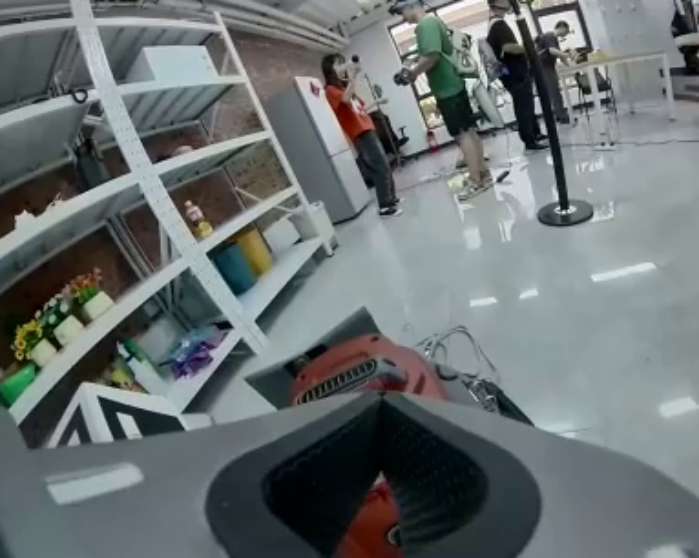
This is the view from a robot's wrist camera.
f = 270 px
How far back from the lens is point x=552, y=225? 1.04 m
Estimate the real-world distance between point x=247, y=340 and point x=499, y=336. 1.05 m
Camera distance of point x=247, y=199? 2.14 m
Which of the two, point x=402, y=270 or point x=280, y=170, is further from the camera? point x=280, y=170
